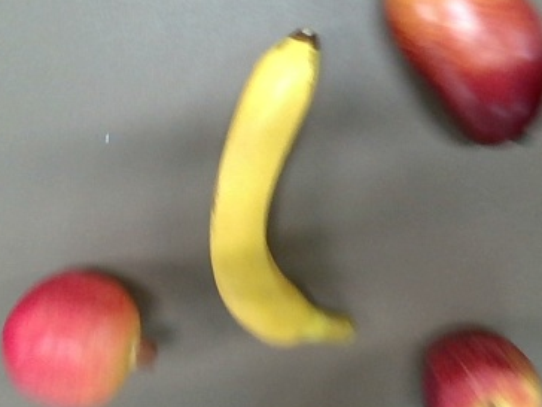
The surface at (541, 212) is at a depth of 0.356m.
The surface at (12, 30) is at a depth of 0.323m.
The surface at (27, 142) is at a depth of 0.342m.
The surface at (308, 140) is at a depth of 0.343m.
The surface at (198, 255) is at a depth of 0.364m.
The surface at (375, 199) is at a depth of 0.353m.
